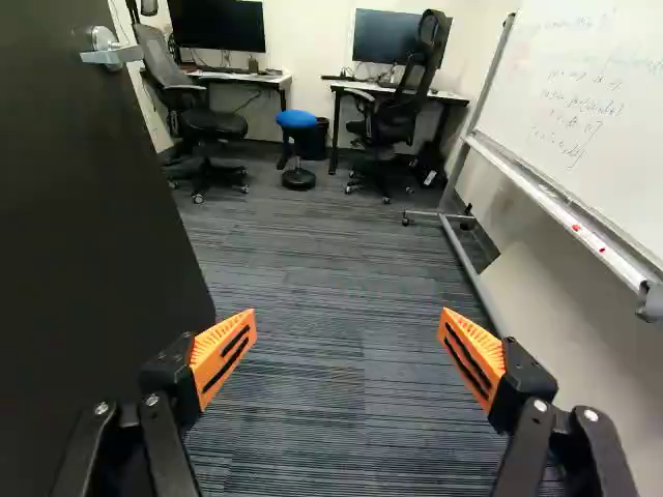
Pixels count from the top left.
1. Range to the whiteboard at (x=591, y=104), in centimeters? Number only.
76.9
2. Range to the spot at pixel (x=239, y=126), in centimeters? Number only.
181.5
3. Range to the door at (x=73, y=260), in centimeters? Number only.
40.2
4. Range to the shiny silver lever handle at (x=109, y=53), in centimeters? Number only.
44.3
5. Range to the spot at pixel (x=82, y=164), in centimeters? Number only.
43.1
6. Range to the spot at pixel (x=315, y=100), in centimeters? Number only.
267.5
